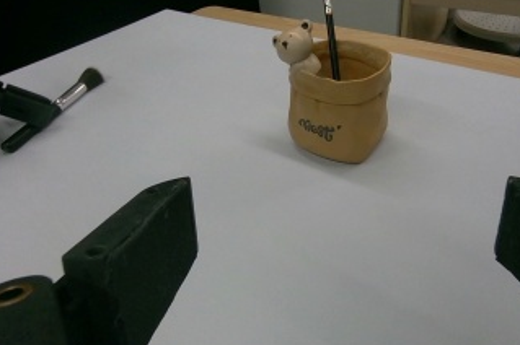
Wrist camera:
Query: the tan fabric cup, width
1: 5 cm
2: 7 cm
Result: 2
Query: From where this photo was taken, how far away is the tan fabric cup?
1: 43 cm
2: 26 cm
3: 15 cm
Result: 2
